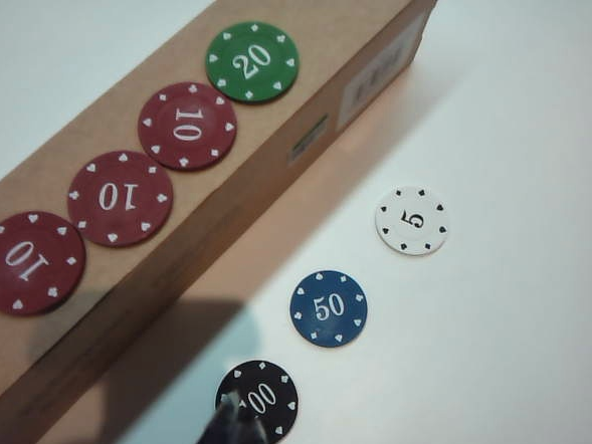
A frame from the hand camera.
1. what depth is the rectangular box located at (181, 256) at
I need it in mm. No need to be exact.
193
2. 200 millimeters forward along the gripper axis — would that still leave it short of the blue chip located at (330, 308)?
no
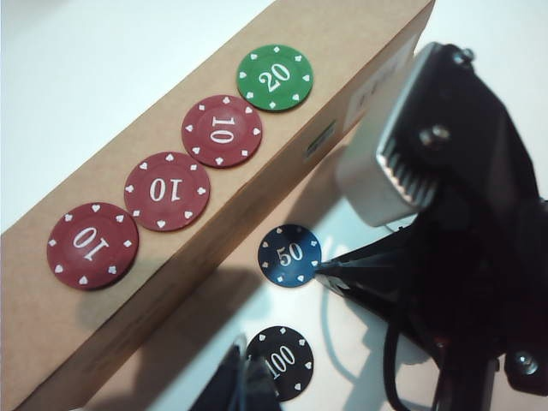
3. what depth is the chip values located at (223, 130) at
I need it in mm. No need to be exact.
185
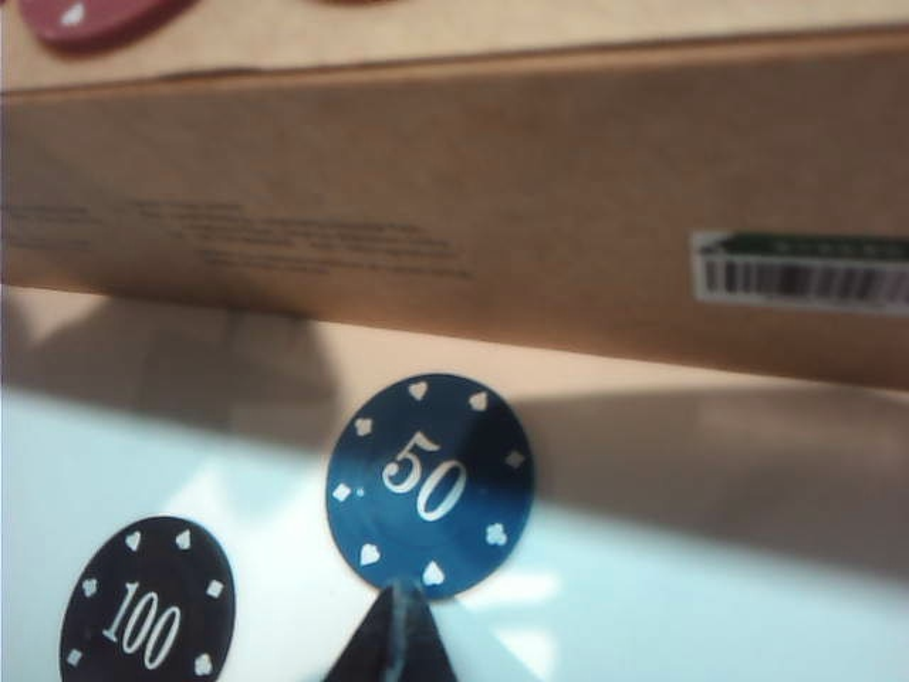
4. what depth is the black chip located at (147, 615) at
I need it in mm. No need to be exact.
121
